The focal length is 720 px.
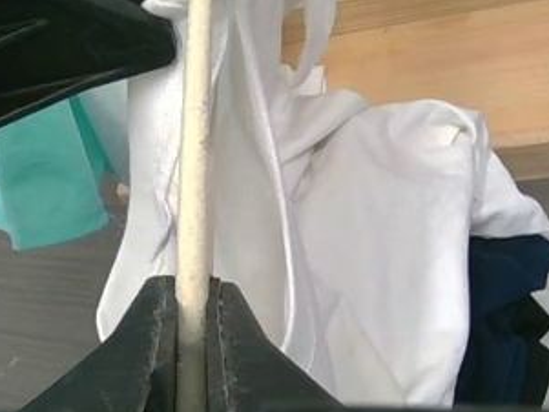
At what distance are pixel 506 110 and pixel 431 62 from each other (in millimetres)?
99

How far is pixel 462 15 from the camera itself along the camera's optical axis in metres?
0.790

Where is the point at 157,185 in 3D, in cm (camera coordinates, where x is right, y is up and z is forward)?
(-3.6, 0.6, 21.8)

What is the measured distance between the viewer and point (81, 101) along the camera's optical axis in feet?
1.312

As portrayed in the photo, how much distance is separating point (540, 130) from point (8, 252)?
1.795ft

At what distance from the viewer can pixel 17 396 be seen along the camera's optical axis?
66.3 cm

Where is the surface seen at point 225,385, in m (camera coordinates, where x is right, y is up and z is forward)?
(-0.006, -0.022, 0.088)

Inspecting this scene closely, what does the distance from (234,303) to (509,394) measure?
15.56 inches

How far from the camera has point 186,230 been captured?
0.443ft

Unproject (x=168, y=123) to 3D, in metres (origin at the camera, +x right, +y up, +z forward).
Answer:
(-0.032, 0.025, 0.211)

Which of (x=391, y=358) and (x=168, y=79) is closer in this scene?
(x=168, y=79)

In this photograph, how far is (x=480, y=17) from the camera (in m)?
0.782

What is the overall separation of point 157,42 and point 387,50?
619 mm

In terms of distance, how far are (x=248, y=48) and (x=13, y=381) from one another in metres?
0.581

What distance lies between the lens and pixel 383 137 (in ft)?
1.602

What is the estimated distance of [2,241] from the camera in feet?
2.539

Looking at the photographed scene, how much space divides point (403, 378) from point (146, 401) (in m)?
0.347

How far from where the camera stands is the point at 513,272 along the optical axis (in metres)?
0.497

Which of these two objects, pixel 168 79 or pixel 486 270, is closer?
pixel 168 79

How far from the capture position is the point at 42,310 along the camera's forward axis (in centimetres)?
71.1

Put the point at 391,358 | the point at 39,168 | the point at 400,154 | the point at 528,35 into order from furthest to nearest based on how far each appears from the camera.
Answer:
the point at 528,35, the point at 400,154, the point at 391,358, the point at 39,168

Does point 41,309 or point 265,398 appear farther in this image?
point 41,309

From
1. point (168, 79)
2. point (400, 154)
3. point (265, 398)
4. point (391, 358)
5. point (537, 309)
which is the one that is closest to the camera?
point (265, 398)
